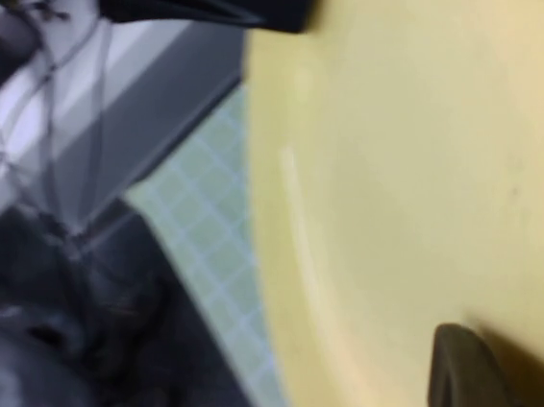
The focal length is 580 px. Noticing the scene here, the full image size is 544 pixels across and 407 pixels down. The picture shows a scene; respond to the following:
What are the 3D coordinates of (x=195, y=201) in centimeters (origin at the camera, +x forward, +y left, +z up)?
(53.9, 7.2, 0.2)

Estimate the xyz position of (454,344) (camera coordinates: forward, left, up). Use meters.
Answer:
(0.104, -0.033, -0.025)

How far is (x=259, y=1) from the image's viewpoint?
18.2cm

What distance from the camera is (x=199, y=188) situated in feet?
1.79

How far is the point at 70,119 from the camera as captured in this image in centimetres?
67.1

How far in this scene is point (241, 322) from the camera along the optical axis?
1.493ft

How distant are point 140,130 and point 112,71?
98 millimetres

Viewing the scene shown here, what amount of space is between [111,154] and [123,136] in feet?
0.08

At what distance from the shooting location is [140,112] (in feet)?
2.13

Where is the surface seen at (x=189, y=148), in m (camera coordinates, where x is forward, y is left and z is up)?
(0.578, 0.082, 0.055)

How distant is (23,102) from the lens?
69.7 centimetres

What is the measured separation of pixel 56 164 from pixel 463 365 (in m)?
0.65

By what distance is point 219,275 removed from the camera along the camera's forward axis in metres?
0.48

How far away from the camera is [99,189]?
0.64 m

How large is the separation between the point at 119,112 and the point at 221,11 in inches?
19.44

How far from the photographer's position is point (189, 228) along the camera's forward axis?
525 mm

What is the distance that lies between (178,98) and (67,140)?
14.6 centimetres
